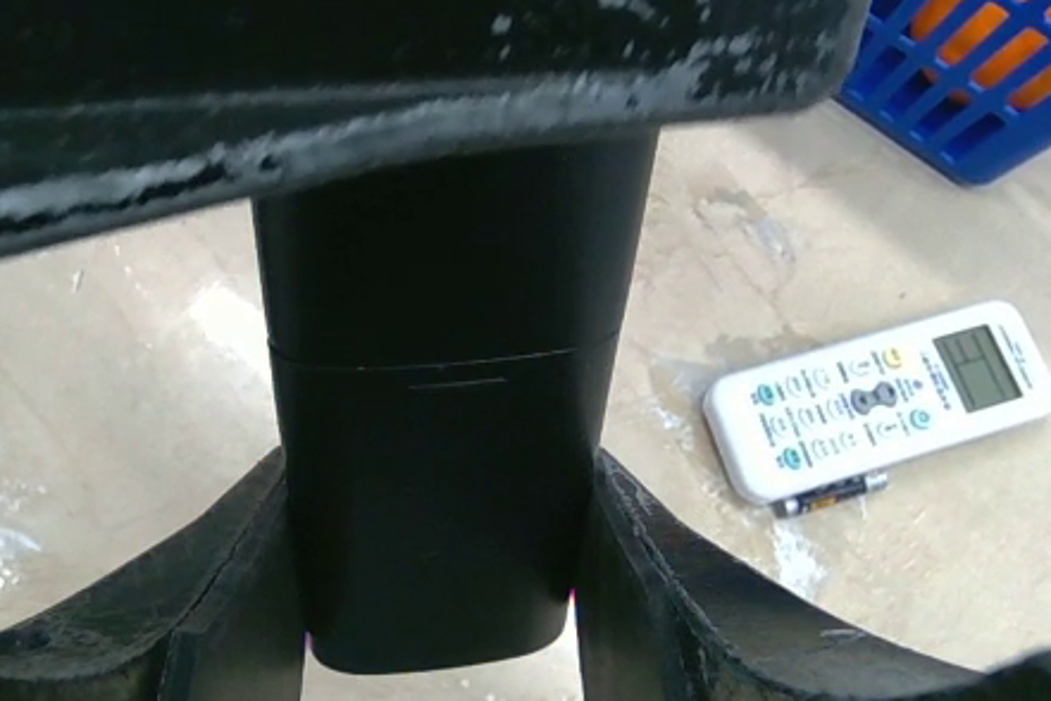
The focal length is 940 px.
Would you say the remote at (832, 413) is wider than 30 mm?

yep

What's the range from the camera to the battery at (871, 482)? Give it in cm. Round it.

35

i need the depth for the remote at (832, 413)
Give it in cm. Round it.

34

